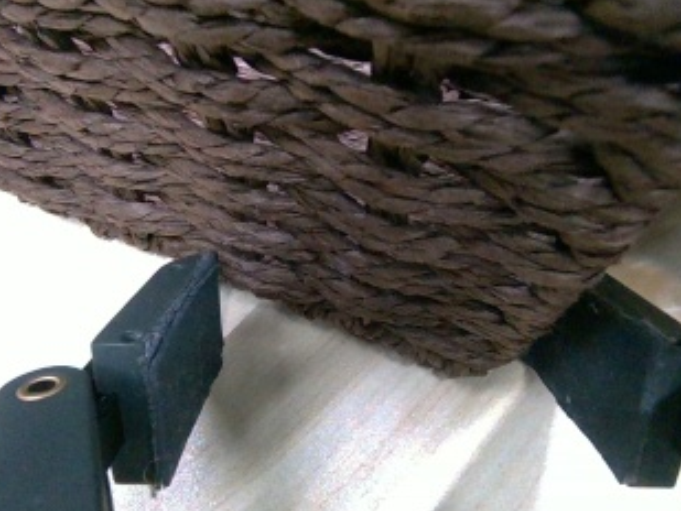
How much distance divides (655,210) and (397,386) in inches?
2.65

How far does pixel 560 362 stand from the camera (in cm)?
8.1

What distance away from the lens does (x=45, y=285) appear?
116 millimetres

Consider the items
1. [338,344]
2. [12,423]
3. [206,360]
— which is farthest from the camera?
[338,344]

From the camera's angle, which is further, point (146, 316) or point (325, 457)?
point (325, 457)

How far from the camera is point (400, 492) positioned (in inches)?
3.69

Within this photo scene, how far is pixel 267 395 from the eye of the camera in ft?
0.338

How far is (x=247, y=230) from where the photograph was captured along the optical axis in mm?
82

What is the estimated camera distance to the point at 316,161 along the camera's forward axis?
0.226 feet

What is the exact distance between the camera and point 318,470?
3.77 inches

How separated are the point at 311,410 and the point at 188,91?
0.069 metres

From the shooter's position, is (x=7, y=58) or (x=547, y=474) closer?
(x=7, y=58)

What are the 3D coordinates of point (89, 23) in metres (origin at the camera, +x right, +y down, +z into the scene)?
(-0.030, -0.028, 0.057)

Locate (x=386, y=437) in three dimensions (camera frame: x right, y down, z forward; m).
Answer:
(0.009, 0.037, 0.099)

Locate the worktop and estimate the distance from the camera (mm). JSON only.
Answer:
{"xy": [351, 430], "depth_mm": 99}

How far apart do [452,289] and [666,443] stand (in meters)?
0.036

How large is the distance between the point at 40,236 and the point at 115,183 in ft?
0.174

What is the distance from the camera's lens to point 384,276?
0.251ft
